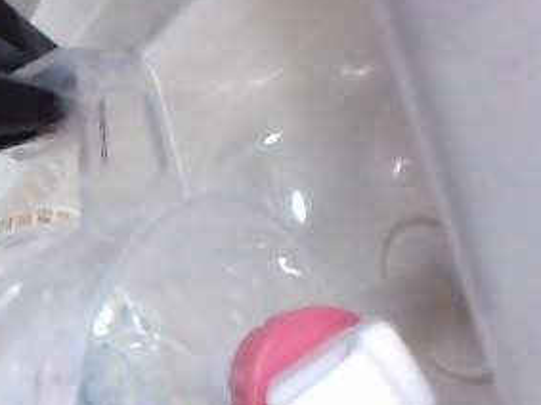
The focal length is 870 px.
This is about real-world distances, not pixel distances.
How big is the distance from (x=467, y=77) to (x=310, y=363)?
45 mm

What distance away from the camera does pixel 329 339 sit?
11.9cm

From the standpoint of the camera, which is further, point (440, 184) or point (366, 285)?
point (366, 285)

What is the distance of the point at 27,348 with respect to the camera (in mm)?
119

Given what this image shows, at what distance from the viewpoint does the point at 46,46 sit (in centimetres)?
14.5

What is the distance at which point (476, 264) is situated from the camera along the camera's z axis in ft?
0.310

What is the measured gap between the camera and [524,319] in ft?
0.299

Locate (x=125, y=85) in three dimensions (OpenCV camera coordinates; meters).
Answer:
(-0.026, -0.021, 0.153)

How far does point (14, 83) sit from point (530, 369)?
86 mm

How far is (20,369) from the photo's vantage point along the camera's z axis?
0.118m

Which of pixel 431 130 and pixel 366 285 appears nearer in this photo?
pixel 431 130

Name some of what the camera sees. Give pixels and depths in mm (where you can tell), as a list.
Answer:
- red-collared hot water outlet (283, 358)
- handle (98, 107): 145 mm

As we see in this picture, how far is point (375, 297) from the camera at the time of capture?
0.173 metres

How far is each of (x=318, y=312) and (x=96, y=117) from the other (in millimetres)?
51

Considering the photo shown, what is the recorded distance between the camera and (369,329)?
0.372ft

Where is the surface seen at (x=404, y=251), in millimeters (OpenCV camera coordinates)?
(25, 9, 167)
